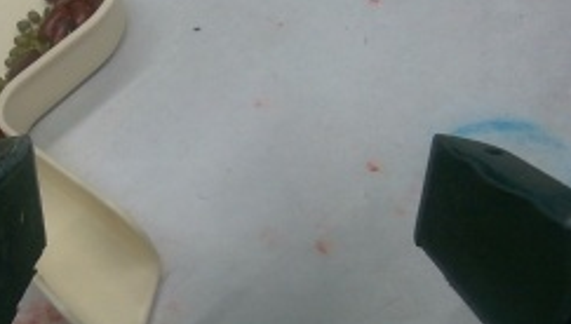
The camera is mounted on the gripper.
Is the gap between the camera and the spot at pixel column 283, row 144 smaller than 10 cm? Return a boolean. Answer: false
Is the gap between the camera and the spot at pixel column 325, row 266 smaller than 20 cm? Return a boolean. Answer: true
Is the gap between the camera and the spot at pixel column 553, row 92 smaller than 10 cm? Return a boolean. Answer: false
